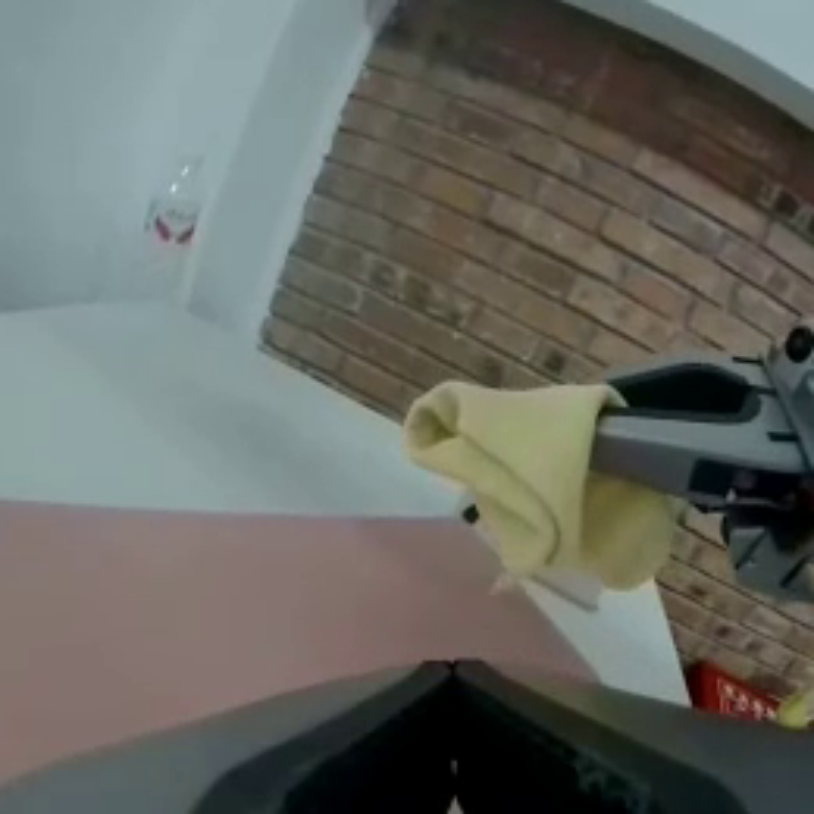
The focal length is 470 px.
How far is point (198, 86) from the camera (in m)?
0.540
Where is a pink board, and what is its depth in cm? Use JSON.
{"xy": [70, 630], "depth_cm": 15.0}
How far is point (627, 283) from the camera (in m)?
0.707
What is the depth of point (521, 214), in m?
0.711
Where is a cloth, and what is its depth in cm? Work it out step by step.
Location: (518, 446)
Edge pixels: (539, 566), (543, 388)
Size in the image = √((543 - 539)² + (566 - 388)²) = 178 px
Physical size ≈ 8.3 cm
Depth = focal length × physical size / size in the image = 470 × 8.3 / 178 = 21.9 cm
